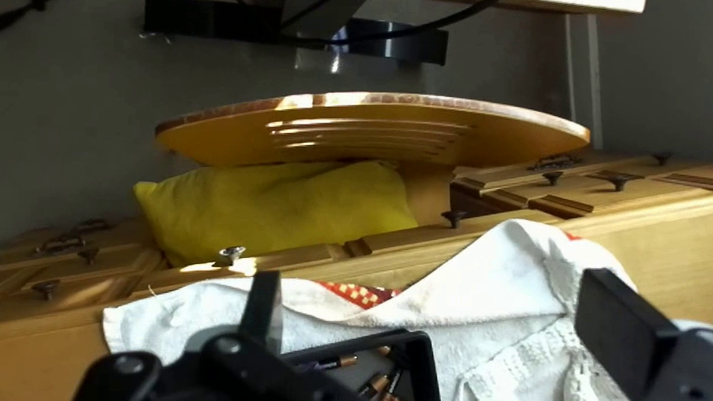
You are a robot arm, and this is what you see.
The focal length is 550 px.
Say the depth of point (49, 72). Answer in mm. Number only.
1196
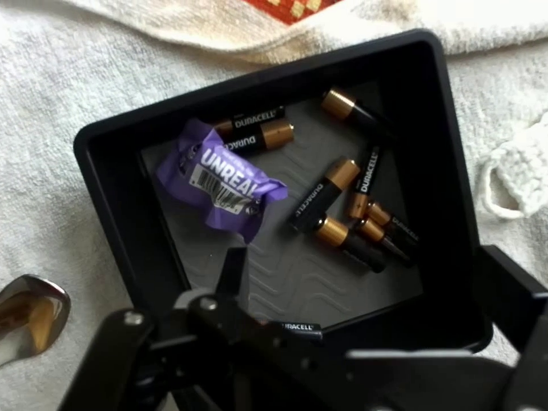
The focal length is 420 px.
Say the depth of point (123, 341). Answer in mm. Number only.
99
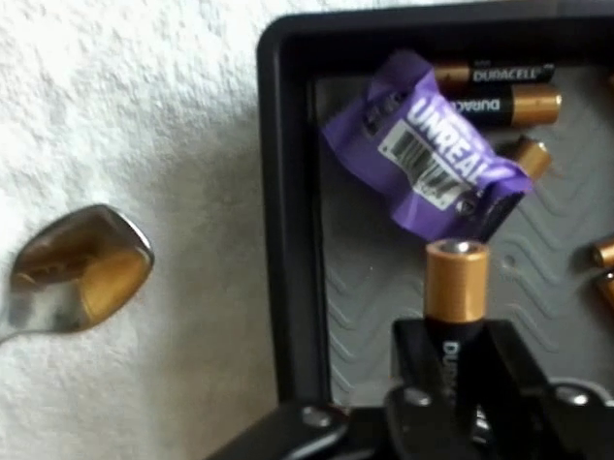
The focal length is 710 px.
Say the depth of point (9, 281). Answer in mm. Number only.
270
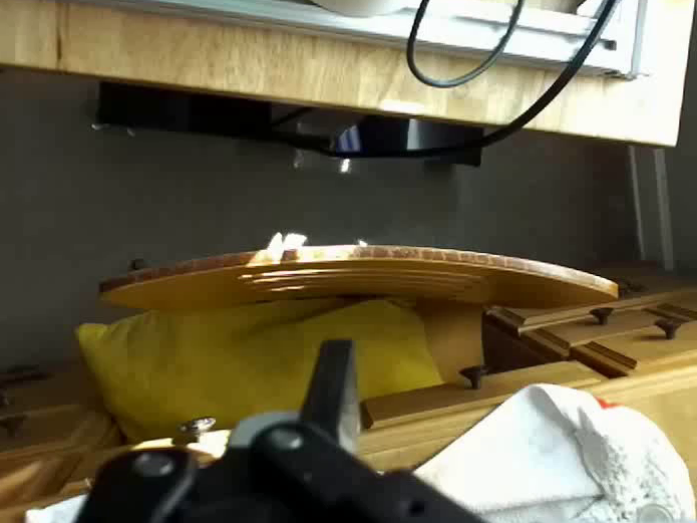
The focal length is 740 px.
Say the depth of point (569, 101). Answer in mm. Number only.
621
